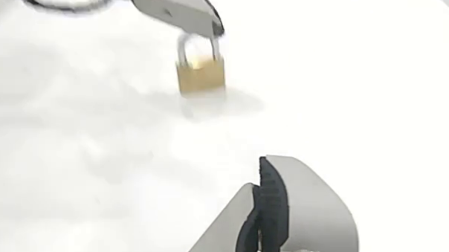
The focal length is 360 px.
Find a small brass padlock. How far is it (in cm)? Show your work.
Position in the image: (199, 73)
Endpoints: (176, 64), (223, 59)
Span in the image = √((223 − 176)² + (64 − 59)²) = 47 px
Physical span ≈ 4.4 cm
Depth = focal length × physical span ÷ span in the image = 360 × 4.4 ÷ 47 = 33.7 cm
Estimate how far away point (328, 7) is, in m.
0.465
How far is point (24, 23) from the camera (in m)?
0.433
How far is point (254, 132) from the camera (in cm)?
31.7
